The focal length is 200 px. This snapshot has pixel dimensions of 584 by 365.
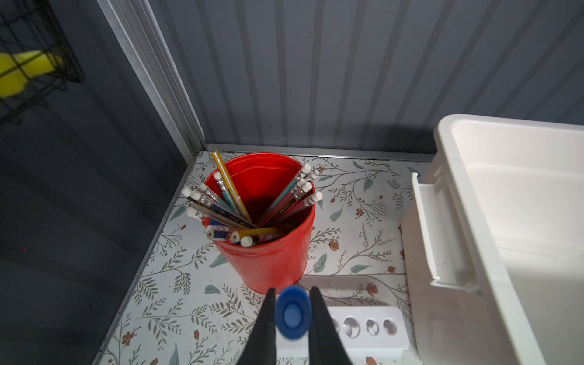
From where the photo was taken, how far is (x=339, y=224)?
1.108 feet

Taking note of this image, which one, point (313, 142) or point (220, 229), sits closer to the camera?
point (220, 229)

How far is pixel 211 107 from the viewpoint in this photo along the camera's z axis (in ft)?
1.37

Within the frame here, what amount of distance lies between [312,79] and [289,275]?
0.978ft

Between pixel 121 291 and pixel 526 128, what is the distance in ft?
1.84

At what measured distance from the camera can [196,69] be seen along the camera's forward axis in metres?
0.36

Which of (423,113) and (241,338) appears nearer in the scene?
(241,338)

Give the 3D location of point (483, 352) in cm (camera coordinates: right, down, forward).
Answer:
(13.1, 10.8, 13.9)

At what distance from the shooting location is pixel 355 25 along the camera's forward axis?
0.968 feet

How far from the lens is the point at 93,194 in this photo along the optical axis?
26.9 cm

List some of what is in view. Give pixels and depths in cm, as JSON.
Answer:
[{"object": "white rack", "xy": [363, 328], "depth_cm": 21.4}, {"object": "blue-capped test tube", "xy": [292, 315], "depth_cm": 7.5}]

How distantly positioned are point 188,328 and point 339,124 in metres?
0.40

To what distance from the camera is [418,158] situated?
43.5 cm

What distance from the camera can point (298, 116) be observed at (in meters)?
0.42

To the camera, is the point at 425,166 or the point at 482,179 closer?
the point at 482,179

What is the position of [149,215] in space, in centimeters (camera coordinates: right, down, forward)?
(-25.7, 5.5, 36.8)

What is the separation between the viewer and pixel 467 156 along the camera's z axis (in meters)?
0.24

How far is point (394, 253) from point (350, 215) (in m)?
0.08
